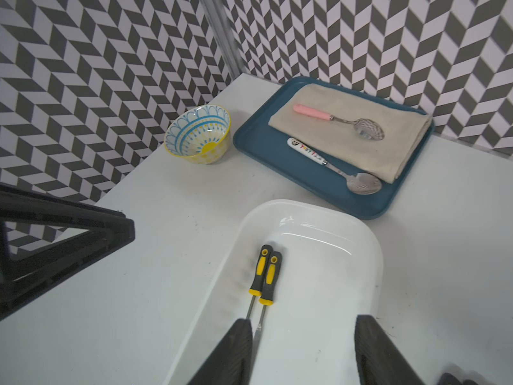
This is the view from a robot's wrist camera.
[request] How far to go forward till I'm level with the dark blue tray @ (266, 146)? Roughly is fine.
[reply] Looks like 0.34 meters.
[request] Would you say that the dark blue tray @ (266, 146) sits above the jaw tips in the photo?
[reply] Yes.
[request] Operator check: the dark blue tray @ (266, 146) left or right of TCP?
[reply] Left for the dark blue tray @ (266, 146).
